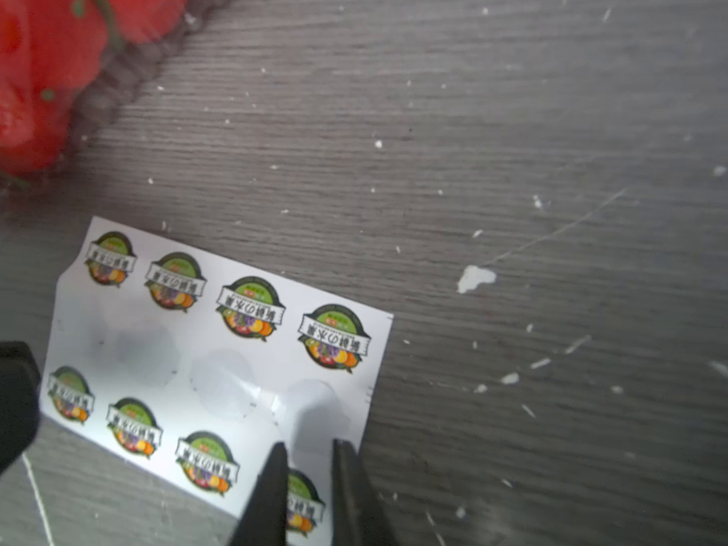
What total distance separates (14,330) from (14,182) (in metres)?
0.054

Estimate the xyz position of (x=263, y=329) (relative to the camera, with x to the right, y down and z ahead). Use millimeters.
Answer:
(-34, 17, 106)

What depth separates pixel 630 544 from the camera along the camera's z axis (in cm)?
9.9

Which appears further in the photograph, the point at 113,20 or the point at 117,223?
the point at 117,223

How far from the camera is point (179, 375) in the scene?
0.106 m

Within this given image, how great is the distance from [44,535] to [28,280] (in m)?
0.089

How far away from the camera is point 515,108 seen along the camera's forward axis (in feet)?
0.354

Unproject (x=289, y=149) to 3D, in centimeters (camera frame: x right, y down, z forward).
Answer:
(-2.6, -3.9, 11.1)

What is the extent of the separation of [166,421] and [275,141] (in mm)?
97

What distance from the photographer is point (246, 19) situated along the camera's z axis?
4.49 inches

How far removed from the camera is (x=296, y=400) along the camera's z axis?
0.104 metres

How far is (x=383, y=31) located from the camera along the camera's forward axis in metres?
0.111

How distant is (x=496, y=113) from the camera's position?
0.354ft

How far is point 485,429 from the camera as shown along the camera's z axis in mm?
103

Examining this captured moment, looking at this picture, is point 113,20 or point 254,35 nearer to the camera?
point 113,20

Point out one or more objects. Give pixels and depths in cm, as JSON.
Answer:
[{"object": "corner sticker", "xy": [301, 505], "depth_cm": 10.3}]
